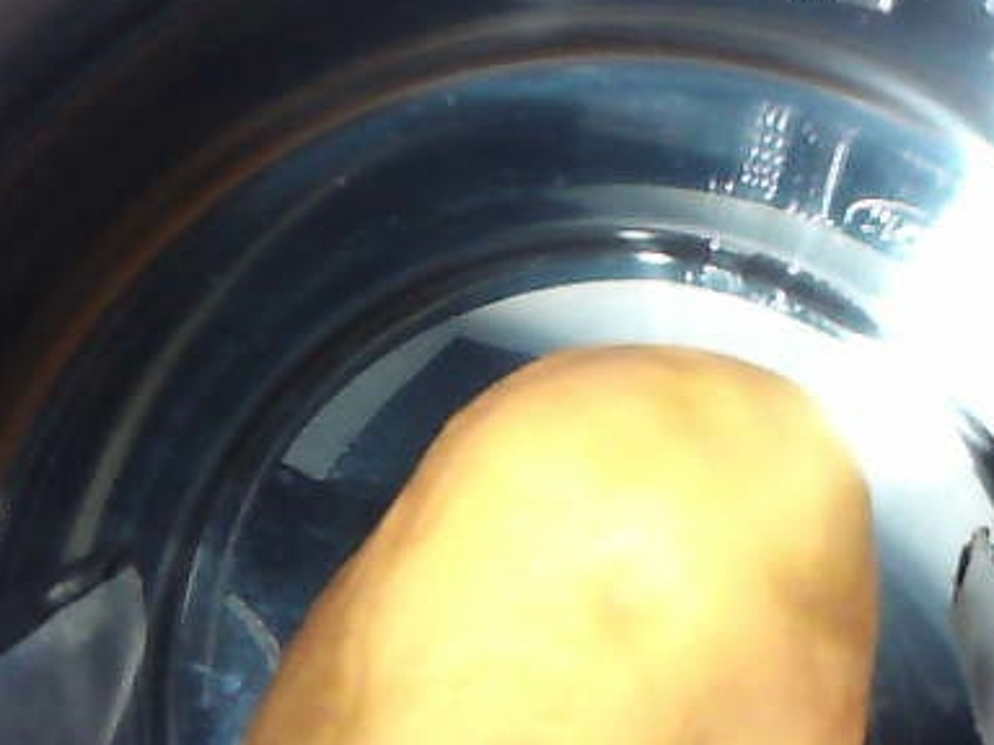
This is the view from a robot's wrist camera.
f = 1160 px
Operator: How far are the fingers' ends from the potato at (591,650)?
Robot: Estimated at 2.7cm.
